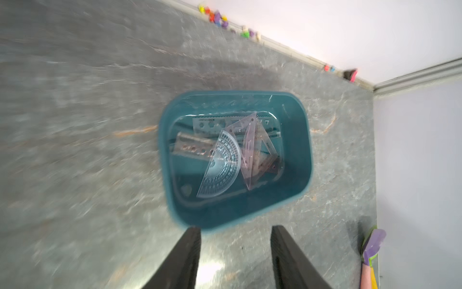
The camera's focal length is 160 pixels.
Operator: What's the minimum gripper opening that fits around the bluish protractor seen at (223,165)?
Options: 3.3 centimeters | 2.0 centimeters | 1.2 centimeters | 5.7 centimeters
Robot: 5.7 centimeters
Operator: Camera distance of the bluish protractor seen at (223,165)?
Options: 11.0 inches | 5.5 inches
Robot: 11.0 inches
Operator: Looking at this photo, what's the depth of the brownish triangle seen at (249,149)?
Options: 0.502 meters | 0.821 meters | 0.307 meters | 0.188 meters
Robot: 0.307 meters
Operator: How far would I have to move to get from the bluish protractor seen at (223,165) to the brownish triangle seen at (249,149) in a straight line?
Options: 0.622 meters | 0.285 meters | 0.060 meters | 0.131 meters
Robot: 0.060 meters
